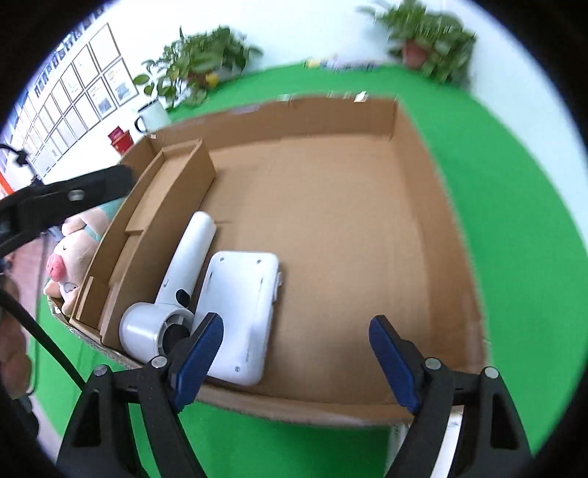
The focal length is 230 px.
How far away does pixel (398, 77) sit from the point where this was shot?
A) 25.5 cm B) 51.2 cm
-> B) 51.2 cm
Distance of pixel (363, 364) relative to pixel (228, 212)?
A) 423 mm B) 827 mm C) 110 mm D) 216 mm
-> D) 216 mm
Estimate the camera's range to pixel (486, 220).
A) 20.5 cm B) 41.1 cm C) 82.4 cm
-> A) 20.5 cm
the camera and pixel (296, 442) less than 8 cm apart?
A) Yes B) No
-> B) No
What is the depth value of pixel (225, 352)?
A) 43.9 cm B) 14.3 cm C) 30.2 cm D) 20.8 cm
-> B) 14.3 cm
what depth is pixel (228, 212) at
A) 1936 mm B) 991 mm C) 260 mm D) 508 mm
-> C) 260 mm
